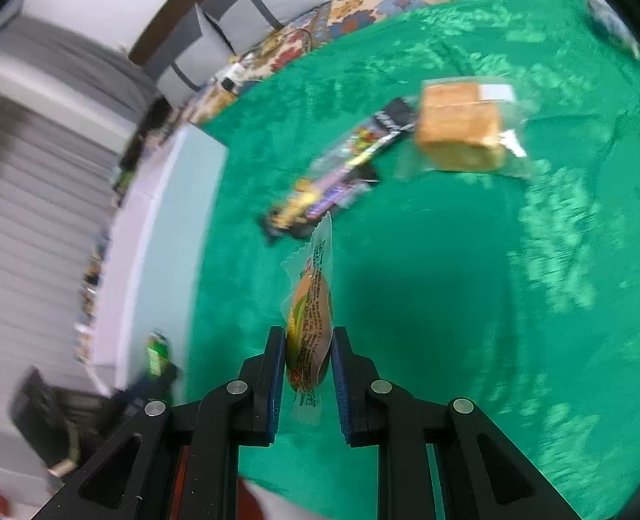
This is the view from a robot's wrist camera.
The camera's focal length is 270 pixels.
### What's the distance to the point at <309, 322> from the camera position? Tell me briefly.
Roughly 110 mm.

### Depth check: which is nearer the camera, the spot at <96, 188> or the spot at <233, 224>? Tell me briefly.
The closer one is the spot at <233, 224>.

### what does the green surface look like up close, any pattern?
It's wrinkled and shiny with lighter mottled patches.

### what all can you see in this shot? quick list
A black gripper, several packaged food items, a green covered surface, some cushions and a patterned fabric in the background.

### What depth does the camera see the spot at <511, 286> at? Tell me briefly.
Estimated at 154 mm.

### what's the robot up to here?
picking up a packaged item

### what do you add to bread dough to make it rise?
yeast

